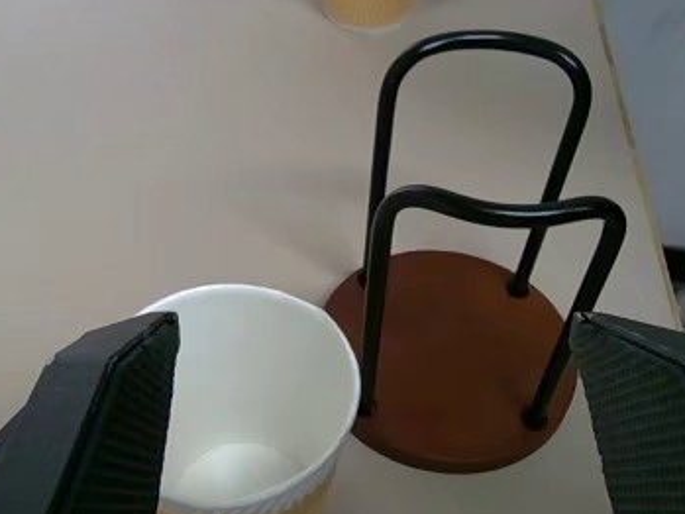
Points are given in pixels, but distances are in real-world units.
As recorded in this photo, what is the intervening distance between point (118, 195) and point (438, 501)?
0.205m

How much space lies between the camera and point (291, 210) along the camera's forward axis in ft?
1.184

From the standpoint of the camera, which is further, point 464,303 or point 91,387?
point 464,303

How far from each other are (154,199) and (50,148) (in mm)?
69

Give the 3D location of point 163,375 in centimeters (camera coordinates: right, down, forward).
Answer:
(-2.3, 1.5, 9.7)

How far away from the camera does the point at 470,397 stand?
28.7cm

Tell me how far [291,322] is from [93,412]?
154 millimetres

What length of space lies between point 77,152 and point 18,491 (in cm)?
34.7

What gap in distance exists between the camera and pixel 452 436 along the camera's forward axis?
27.6 centimetres

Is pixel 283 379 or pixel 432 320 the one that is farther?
pixel 432 320

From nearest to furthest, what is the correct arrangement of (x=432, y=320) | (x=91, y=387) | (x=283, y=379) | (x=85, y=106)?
(x=91, y=387), (x=283, y=379), (x=432, y=320), (x=85, y=106)

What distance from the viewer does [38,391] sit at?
74mm

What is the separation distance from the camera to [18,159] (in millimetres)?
380

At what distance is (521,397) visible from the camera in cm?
28.7

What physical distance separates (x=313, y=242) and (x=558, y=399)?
0.410ft

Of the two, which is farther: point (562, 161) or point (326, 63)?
point (326, 63)

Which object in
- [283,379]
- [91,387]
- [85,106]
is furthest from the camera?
[85,106]

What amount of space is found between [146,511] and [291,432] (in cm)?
16.9

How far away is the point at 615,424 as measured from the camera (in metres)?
0.095

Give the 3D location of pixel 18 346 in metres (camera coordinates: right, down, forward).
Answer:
(-0.131, 0.036, 0.305)

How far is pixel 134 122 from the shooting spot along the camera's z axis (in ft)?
1.316

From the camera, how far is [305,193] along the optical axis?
0.369 metres

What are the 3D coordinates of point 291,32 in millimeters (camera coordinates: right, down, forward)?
(-31, -133, 462)
